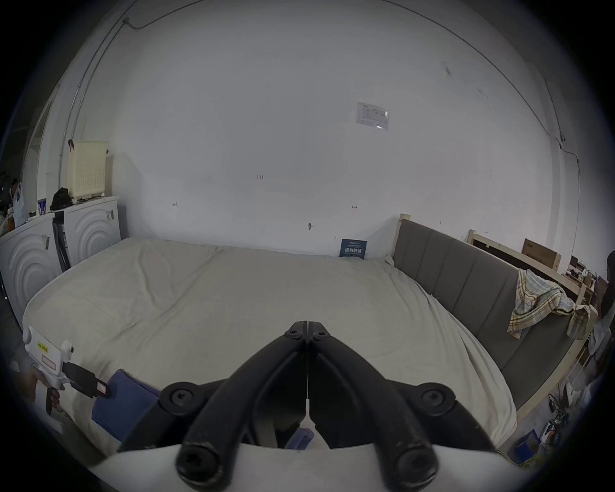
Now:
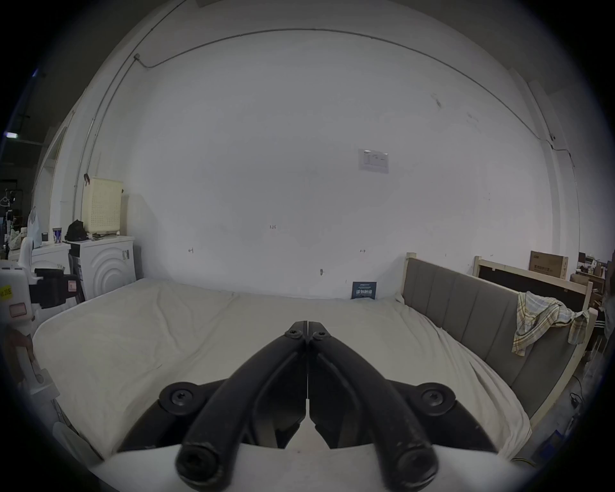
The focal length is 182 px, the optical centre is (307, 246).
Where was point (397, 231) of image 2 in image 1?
[392, 191]
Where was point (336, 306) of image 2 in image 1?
[323, 263]
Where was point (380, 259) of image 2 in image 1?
[372, 218]
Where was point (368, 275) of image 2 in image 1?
[358, 233]
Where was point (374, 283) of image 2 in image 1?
[364, 242]
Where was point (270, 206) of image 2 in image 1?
[259, 156]
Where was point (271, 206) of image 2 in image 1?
[259, 155]
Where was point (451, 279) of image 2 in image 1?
[446, 244]
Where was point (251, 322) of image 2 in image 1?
[232, 275]
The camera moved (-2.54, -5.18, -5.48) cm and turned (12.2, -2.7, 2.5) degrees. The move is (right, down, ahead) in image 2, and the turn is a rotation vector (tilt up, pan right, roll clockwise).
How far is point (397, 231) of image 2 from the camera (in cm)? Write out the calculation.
Match in image 1: (392, 191)
Lens distortion: too large to triangulate
Depth ~ 118.7 cm
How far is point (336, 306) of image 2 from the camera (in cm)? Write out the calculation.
Match in image 1: (323, 263)
Lens distortion: small
Without the rotation = (323, 263) rotated by (-12.2, 2.7, -2.5) degrees = (334, 303)
Parallax in y = 303 - 306 = -3 px, too small to triangulate
Depth ~ 105.2 cm
